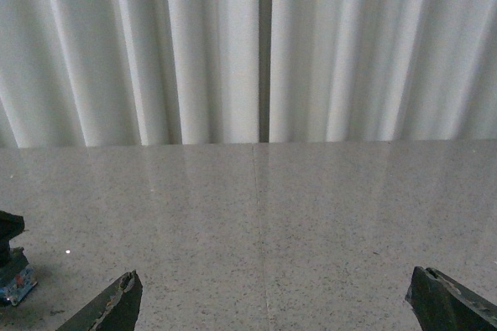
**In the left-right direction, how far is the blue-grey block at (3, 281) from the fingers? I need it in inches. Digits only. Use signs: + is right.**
-8.1

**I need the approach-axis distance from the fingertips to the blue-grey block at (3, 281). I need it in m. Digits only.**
0.131

